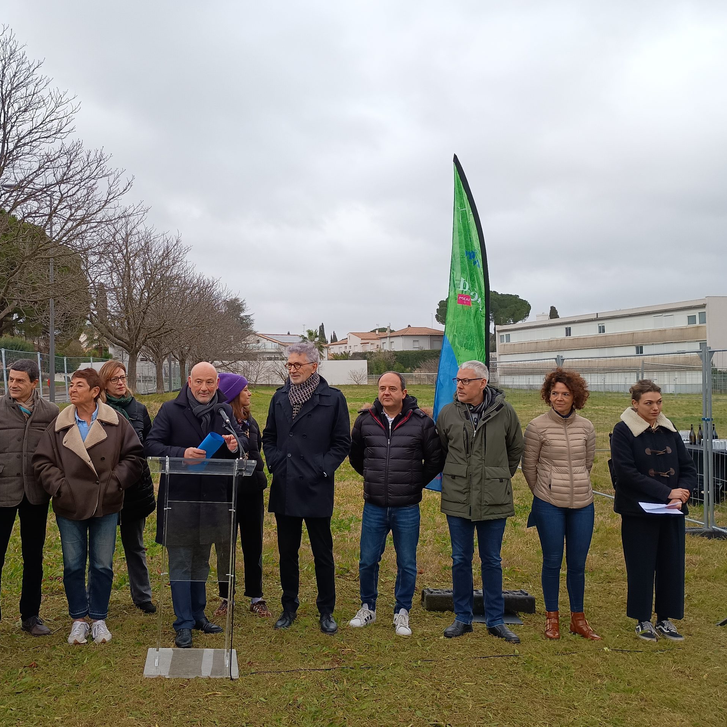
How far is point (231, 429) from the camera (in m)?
4.742
